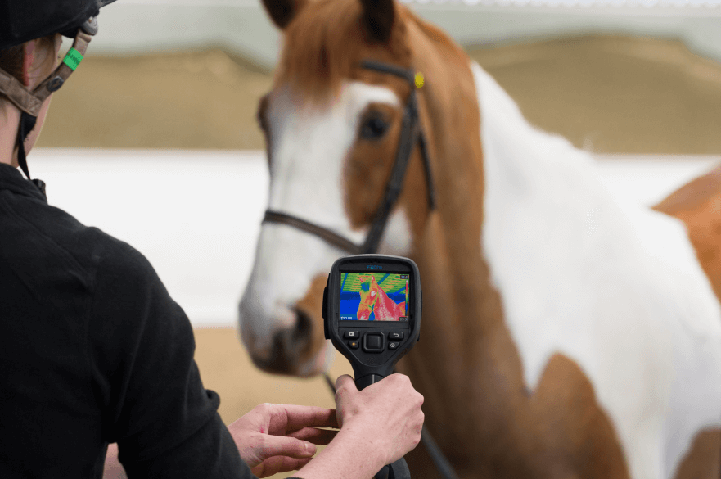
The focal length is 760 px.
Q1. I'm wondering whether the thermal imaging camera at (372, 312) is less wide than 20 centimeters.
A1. yes

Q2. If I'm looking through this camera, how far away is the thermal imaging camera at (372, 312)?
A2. That's 37.3 inches.

